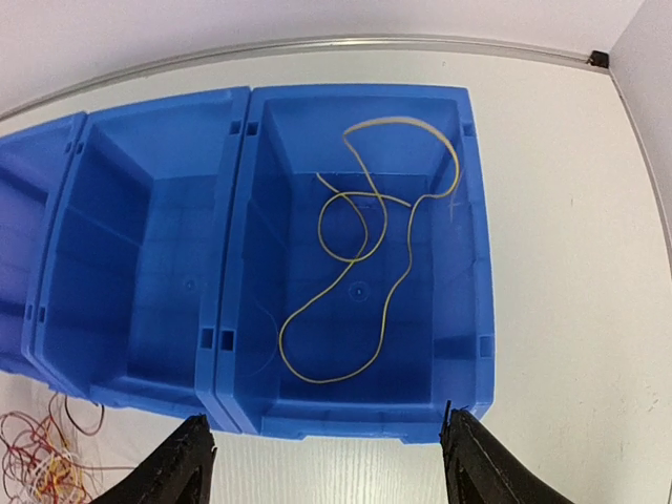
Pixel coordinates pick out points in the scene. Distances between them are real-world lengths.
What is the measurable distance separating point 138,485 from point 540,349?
1.039ft

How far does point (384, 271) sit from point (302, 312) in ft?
0.252

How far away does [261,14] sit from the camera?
372 millimetres

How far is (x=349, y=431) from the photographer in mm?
222

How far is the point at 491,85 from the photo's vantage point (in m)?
0.351

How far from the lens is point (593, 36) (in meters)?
0.346

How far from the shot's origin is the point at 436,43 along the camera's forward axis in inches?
15.31

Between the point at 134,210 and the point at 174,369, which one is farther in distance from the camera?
the point at 134,210

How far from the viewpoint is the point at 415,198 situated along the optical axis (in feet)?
1.033

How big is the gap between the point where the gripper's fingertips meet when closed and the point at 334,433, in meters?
0.147

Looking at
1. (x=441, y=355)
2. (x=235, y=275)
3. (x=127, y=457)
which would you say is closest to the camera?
(x=235, y=275)

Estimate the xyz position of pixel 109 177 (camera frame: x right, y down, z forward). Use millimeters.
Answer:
(-194, -66, 275)

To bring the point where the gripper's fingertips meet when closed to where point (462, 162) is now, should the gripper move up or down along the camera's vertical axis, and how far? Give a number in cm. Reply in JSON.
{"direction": "up", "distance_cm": 10.9}

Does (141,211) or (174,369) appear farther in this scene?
(141,211)

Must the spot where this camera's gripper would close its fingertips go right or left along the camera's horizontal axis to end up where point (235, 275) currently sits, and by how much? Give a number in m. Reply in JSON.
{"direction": "left", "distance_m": 0.052}

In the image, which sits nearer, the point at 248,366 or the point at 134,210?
the point at 248,366

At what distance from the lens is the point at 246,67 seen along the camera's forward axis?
15.08 inches

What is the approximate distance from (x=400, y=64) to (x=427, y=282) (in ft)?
0.818

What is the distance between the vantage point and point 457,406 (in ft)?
0.657

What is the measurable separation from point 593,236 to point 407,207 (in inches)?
7.83

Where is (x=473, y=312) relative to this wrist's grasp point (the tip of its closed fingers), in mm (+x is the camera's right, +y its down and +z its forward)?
(80, -19, 94)

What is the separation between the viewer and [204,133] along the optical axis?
0.890 feet

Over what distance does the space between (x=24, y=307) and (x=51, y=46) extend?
366 millimetres

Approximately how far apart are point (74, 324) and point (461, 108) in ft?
1.072

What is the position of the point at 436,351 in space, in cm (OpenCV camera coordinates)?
(8.5, 7.8, 27.1)

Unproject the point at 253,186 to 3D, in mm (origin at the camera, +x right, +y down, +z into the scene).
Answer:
(-46, -41, 216)

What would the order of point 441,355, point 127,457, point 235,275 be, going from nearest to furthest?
point 235,275
point 441,355
point 127,457
